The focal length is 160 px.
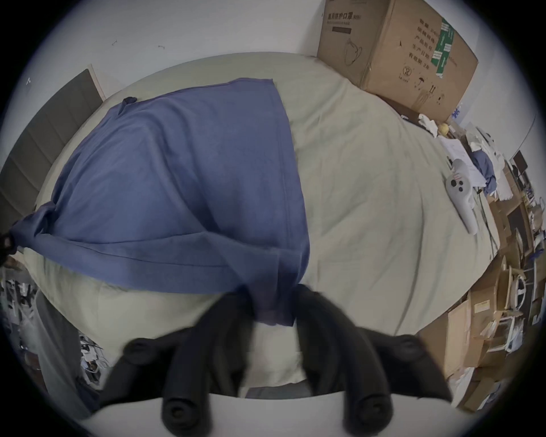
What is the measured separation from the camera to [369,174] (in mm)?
183

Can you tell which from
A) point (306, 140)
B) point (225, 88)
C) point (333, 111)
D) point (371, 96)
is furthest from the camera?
point (371, 96)

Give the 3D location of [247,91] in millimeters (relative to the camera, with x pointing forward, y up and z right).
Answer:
(268, 266, -53)

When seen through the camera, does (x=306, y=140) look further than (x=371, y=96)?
No

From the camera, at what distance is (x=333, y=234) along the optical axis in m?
0.145

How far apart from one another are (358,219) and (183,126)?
265 millimetres

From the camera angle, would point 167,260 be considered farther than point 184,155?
No

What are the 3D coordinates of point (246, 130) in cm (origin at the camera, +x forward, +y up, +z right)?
(19.7, 12.0, -3.6)

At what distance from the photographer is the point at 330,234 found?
5.70 inches

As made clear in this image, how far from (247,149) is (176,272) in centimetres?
15.0

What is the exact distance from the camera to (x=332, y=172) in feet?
0.582

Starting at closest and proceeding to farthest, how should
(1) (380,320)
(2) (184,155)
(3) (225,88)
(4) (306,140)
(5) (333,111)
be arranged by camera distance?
(1) (380,320) → (2) (184,155) → (4) (306,140) → (5) (333,111) → (3) (225,88)

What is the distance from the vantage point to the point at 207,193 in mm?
148

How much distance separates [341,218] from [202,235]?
13.2 cm

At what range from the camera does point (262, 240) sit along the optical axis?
13.5 cm

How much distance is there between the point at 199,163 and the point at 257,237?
107mm

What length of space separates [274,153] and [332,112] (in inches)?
6.81

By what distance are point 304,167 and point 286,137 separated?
5.4 cm

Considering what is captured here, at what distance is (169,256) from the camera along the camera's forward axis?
4.81 inches

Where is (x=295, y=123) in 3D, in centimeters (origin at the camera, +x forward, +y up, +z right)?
(21.6, 14.3, 3.4)

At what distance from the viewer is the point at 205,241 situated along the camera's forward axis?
0.128 metres

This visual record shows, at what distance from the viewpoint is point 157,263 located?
0.119 meters

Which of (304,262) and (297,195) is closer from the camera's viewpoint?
(304,262)
